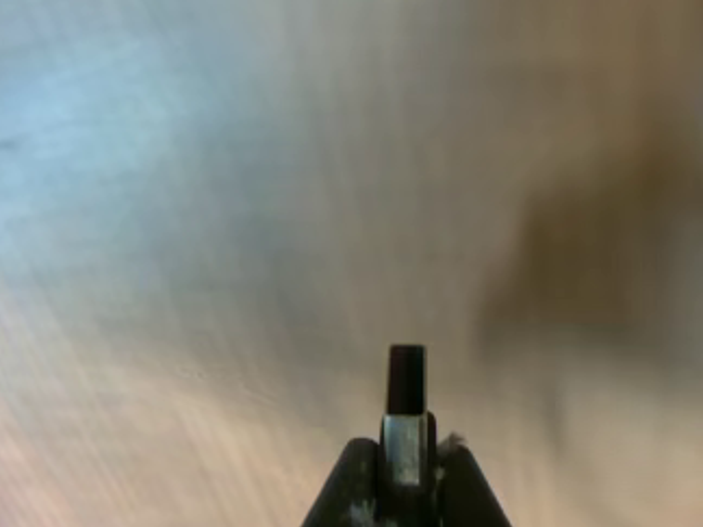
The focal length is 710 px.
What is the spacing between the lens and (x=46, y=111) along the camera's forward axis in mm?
109

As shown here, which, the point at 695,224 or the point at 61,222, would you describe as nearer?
the point at 695,224

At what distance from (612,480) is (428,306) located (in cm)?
5.0

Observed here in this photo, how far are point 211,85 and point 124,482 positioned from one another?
0.301ft

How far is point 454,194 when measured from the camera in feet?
0.338

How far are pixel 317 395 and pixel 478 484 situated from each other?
2.15 inches

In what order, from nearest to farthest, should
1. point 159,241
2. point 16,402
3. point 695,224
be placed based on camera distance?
point 695,224 < point 159,241 < point 16,402

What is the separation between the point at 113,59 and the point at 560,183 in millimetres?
66

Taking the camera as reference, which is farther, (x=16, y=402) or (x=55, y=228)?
(x=16, y=402)

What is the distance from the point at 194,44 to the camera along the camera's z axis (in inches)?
3.89

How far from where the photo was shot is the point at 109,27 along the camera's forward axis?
100mm

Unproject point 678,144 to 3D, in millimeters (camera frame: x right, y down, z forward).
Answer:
(45, -16, 92)

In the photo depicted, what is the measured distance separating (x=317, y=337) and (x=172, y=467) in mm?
48

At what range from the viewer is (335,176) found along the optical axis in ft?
0.345

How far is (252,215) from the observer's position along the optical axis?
112mm

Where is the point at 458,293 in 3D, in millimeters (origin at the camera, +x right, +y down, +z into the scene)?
(17, 5, 112)

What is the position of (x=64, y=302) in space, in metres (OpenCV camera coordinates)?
(-0.050, 0.007, 0.129)

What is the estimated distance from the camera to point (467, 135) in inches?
3.85

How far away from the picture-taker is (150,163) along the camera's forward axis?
0.110 m

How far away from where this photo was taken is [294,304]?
120 mm

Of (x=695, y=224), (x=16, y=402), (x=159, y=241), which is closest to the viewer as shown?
(x=695, y=224)

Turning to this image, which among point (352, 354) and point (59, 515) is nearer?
point (352, 354)
